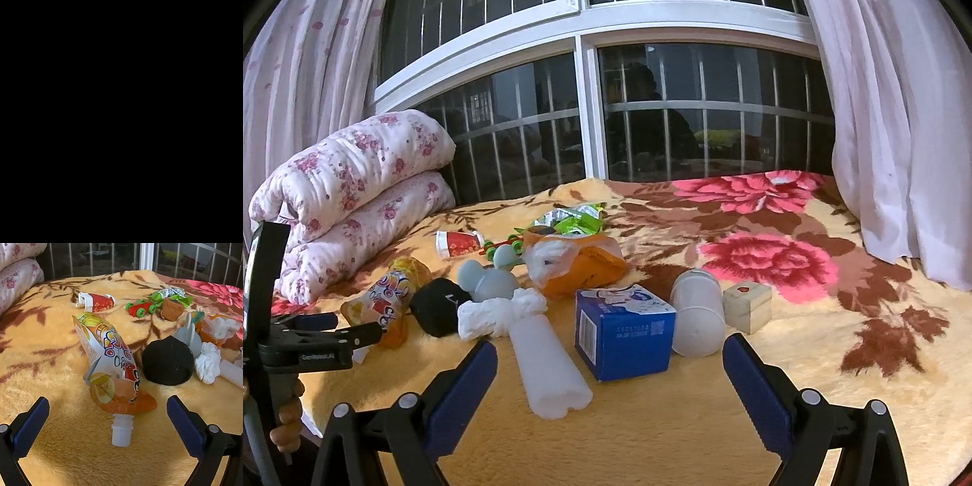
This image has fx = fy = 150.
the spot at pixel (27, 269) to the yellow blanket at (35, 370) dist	42.5 cm
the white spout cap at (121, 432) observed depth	10.9 cm
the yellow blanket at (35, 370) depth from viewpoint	16.8 cm
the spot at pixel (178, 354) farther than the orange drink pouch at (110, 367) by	3.4 cm
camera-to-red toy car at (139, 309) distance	27.1 cm
